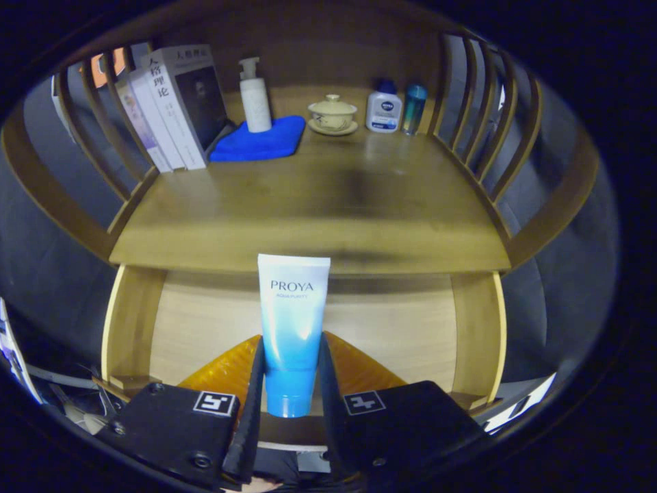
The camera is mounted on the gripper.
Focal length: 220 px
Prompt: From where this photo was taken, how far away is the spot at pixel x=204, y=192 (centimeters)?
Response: about 25.6 centimetres

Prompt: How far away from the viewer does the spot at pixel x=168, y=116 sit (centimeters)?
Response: about 18.6 centimetres

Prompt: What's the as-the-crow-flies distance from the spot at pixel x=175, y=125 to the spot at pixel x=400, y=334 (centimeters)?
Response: about 46.0 centimetres

